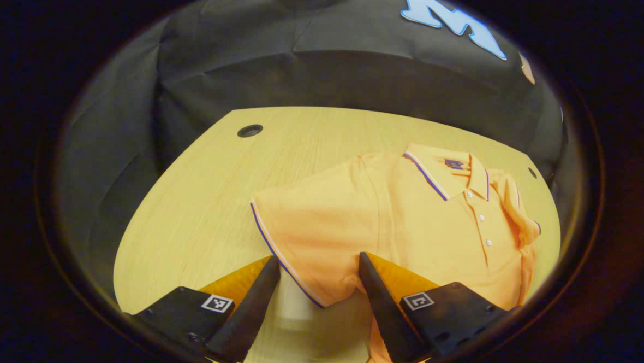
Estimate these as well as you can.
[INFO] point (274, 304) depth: 12 cm.
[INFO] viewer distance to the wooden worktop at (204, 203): 20 cm.
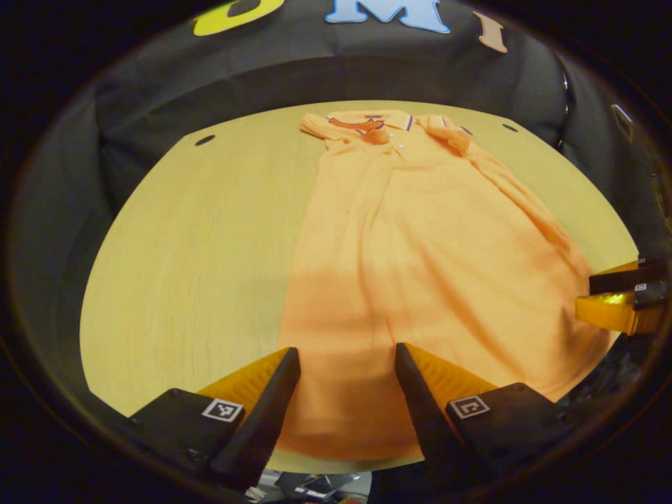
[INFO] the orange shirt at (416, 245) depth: 20 cm.
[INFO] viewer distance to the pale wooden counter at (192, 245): 23 cm.
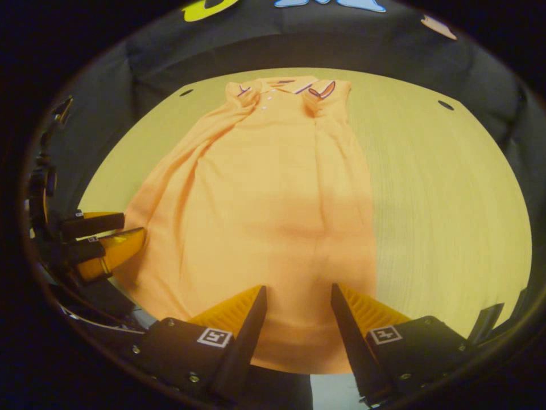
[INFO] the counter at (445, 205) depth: 14 cm.
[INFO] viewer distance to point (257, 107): 30 cm.
